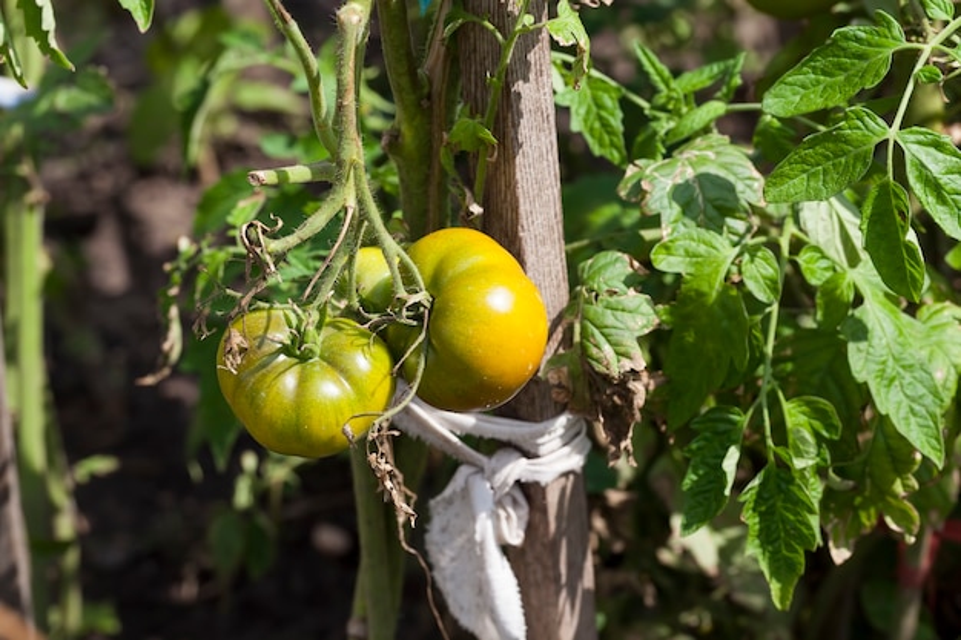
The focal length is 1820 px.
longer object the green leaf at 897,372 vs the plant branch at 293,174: The green leaf
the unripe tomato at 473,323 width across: 73 millimetres
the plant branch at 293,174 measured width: 8 millimetres
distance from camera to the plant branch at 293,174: 758 millimetres
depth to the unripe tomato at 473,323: 732 millimetres
